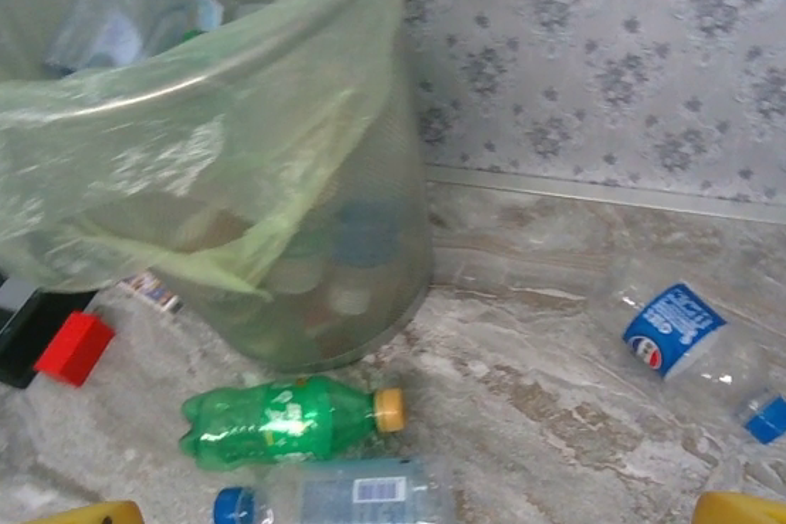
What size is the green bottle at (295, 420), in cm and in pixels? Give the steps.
Real size: about 15.4 cm
Endpoints: (189, 431), (402, 409)
Apparent size = sqrt((402 - 189)^2 + (431 - 409)^2) = 214 px
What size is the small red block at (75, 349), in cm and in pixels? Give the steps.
Real size: about 6.2 cm
Endpoints: (56, 378), (97, 316)
Apparent size = sqrt((97 - 56)^2 + (378 - 316)^2) = 74 px
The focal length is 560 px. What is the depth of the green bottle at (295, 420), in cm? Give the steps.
Distance = focal length * real size / apparent size = 560 * 15.4 / 214 = 40.3 cm
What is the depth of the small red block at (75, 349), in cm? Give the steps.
Distance = focal length * real size / apparent size = 560 * 6.2 / 74 = 46.9 cm
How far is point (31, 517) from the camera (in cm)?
43.5
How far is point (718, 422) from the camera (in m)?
0.387
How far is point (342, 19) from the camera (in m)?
0.234
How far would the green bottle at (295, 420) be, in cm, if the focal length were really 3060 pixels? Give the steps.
Distance = focal length * real size / apparent size = 3060 * 15.4 / 214 = 220.2 cm
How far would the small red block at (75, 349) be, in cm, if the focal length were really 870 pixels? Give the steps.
Distance = focal length * real size / apparent size = 870 * 6.2 / 74 = 72.9 cm
